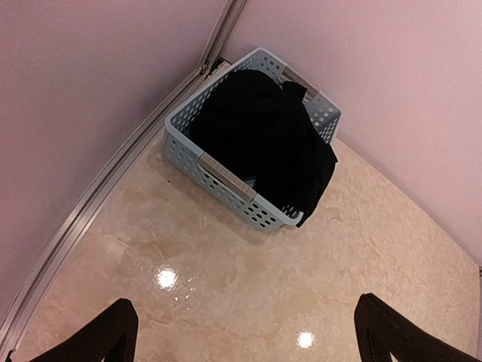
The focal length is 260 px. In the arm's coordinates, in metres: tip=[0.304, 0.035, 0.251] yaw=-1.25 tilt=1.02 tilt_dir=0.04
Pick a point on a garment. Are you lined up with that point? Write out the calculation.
Garment: pixel (253, 124)
Where the gripper would land, going straight down: (158, 311)
Error right in the picture: about 0.093 m
Error up in the picture: about 0.258 m
Picture right, in the arm's axes = (cos(yaw), sin(yaw)) = (cos(-1.25), sin(-1.25)) = (0.315, -0.949)
Picture up, in the arm's axes = (-sin(yaw), cos(yaw)) = (0.949, 0.315)
Move = error right * picture right + error up * picture up = 0.093 * (0.315, -0.949) + 0.258 * (0.949, 0.315) = (0.274, -0.007) m
New position = tip + move = (0.304, 0.035) + (0.274, -0.007) = (0.578, 0.028) m
Length of the move = sqrt(0.274^2 + (-0.007)^2) = 0.274 m
Lined up (within 0.02 m)? 0.274 >= 0.02, so no
